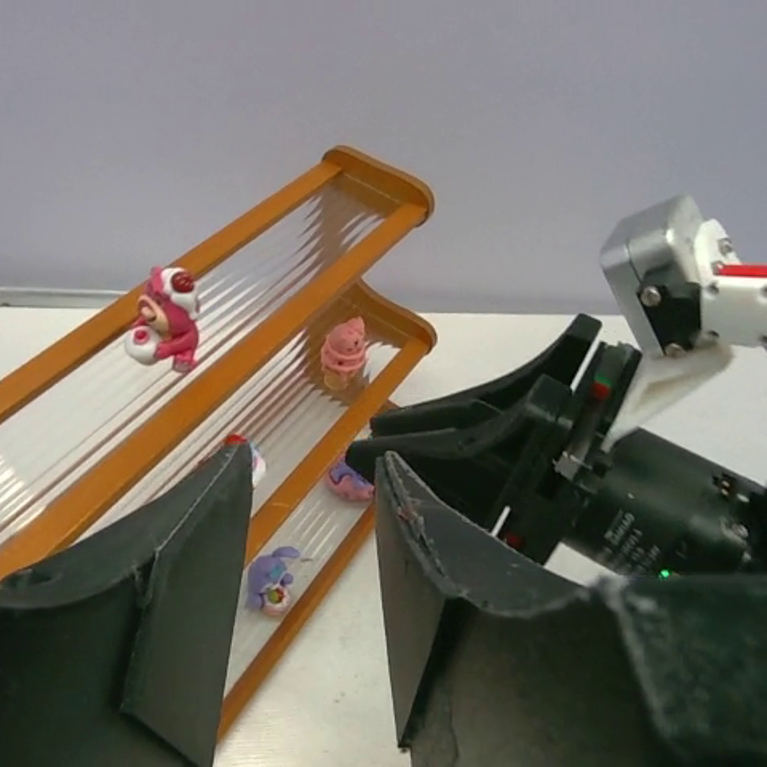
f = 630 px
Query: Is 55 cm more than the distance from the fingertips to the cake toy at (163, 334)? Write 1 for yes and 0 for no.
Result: 1
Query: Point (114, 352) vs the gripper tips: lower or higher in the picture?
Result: higher
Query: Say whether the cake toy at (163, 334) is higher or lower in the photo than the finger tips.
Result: higher
